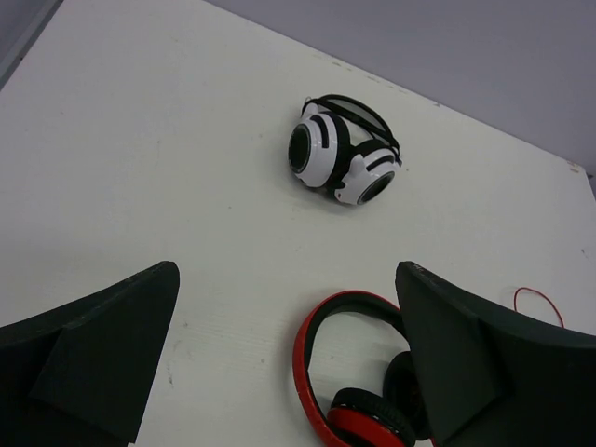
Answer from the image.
Based on this wrist cam shot, is the red-and-black headband located at [358, 302] left of where the TCP is now?
Answer: No
Estimate how much forward motion is left before the fingertips come level with the red-and-black headband located at [358, 302].
Answer: 12.9 centimetres in the pointing direction.
